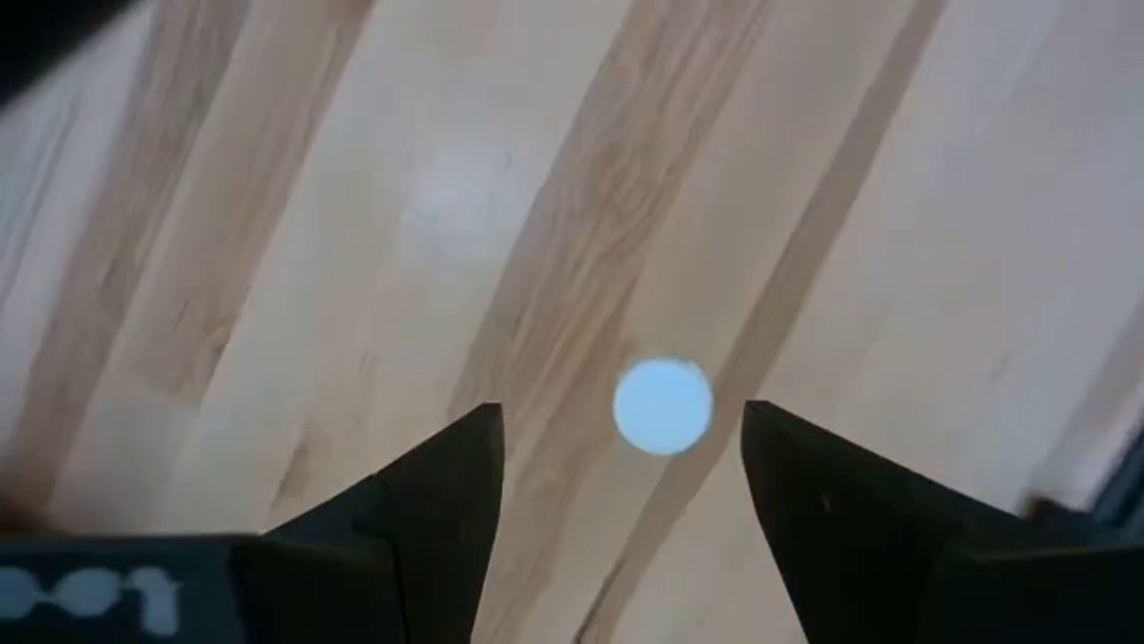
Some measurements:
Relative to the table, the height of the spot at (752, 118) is 0.0 in.
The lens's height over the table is 8.5 in.
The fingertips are 4.2 in off the table.
